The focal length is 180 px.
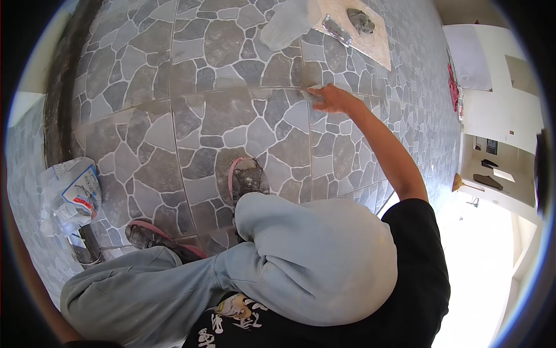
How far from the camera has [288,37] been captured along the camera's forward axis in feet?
1.136

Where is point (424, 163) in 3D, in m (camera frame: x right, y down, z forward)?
(1.129, -0.085, 1.024)

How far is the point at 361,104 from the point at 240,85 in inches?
12.61

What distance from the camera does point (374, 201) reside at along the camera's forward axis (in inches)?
31.65

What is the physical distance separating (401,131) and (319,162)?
61.3cm

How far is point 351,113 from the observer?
37.7cm

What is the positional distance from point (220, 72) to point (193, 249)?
20.04 inches

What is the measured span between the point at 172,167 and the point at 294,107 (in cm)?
39.7

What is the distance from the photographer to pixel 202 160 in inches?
17.94

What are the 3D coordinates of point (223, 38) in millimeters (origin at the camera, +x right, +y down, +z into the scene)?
(-151, -386, 383)

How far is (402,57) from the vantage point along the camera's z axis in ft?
2.309

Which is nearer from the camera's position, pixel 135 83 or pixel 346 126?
pixel 135 83

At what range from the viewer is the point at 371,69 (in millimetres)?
614

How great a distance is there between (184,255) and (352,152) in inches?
26.57

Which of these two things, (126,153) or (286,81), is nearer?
(126,153)

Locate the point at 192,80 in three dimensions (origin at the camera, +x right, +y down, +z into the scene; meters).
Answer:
(-0.222, -0.250, 0.388)

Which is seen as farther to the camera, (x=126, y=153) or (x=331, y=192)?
(x=331, y=192)

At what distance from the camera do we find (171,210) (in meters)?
0.449

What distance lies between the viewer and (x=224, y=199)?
50.3cm

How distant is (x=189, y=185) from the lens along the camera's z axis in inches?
17.93

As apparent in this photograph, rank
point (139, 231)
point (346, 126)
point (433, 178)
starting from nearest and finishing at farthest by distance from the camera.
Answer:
point (139, 231) < point (346, 126) < point (433, 178)

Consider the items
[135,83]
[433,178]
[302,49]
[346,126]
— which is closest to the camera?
[135,83]

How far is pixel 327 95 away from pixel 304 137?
172 millimetres
